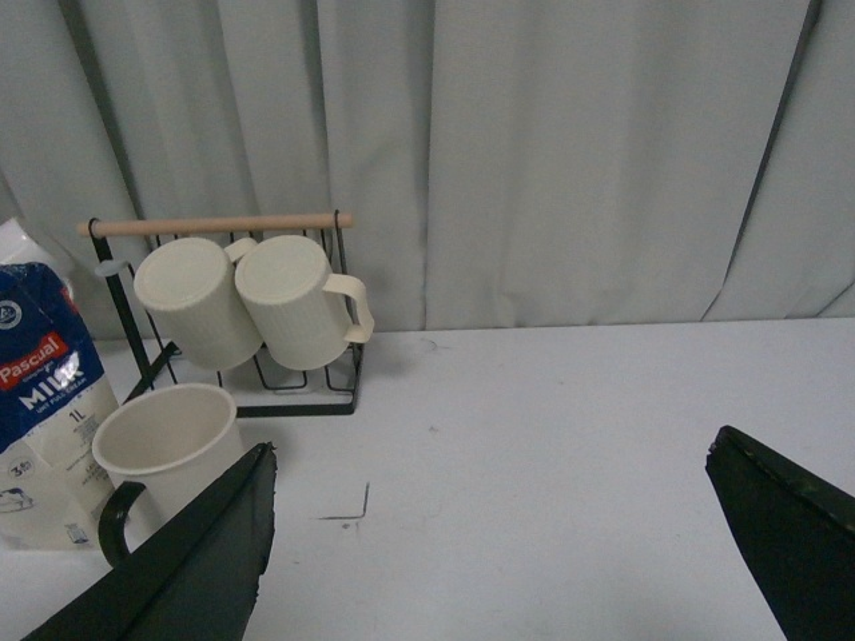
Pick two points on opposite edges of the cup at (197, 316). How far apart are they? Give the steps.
Real size ≈ 11.2 cm
Edges: (193, 237), (200, 367)
Size in the image = sqrt((200 - 193)^2 + (367 - 237)^2) = 130 px
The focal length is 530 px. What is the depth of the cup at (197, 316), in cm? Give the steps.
Depth = focal length * real size / size in the image = 530 * 11.2 / 130 = 45.7 cm
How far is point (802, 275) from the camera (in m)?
0.595
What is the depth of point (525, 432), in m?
0.486
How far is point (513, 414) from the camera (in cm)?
50.9
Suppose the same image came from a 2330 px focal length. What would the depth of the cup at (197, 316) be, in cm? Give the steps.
Depth = focal length * real size / size in the image = 2330 * 11.2 / 130 = 200.7 cm
